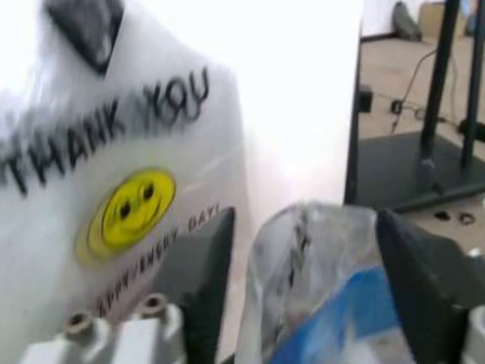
**What's the minimum gripper opening that fits around the yellow smiley?
A) 7 millimetres
B) 62 millimetres
C) 14 millimetres
D) 30 millimetres**
B)

